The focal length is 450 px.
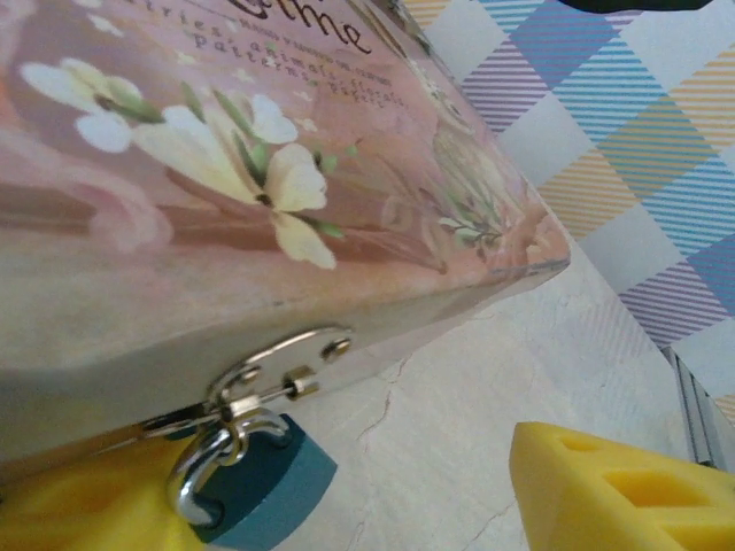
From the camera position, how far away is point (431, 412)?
0.625ft

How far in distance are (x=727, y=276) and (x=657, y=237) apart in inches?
3.39

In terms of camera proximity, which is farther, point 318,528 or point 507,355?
point 507,355

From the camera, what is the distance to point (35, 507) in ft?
0.202

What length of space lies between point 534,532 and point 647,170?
0.573 m

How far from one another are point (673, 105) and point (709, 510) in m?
0.585

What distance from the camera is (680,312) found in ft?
1.832

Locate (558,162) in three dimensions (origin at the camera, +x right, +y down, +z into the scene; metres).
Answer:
(0.255, -0.147, 0.577)

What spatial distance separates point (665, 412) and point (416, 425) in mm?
353

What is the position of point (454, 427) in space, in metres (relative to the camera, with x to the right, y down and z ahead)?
(0.040, 0.065, 0.195)

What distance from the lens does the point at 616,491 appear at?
2.48 inches

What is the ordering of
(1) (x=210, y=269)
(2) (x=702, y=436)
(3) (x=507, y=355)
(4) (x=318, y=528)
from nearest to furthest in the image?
1. (1) (x=210, y=269)
2. (4) (x=318, y=528)
3. (3) (x=507, y=355)
4. (2) (x=702, y=436)

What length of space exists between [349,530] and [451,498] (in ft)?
0.172

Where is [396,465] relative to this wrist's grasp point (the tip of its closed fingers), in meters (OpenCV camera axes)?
(0.012, 0.033, 0.069)

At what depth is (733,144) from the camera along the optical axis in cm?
48.8

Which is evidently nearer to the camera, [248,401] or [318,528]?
[248,401]

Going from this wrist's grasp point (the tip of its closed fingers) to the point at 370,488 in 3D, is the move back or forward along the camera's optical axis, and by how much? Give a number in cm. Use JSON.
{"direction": "forward", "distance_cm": 5.6}

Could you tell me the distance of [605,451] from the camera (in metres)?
0.075

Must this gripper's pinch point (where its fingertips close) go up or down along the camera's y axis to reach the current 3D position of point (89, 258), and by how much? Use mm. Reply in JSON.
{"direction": "up", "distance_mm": 37}

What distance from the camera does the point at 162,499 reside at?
0.069 metres

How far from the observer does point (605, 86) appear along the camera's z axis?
52.9cm

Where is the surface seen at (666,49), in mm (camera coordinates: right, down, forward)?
(337, -251, 492)

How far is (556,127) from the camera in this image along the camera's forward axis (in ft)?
1.861

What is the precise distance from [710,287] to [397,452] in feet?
1.812

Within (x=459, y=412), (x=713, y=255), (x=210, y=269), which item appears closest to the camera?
(x=210, y=269)

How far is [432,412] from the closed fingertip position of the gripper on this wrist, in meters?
0.105

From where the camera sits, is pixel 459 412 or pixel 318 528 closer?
pixel 318 528
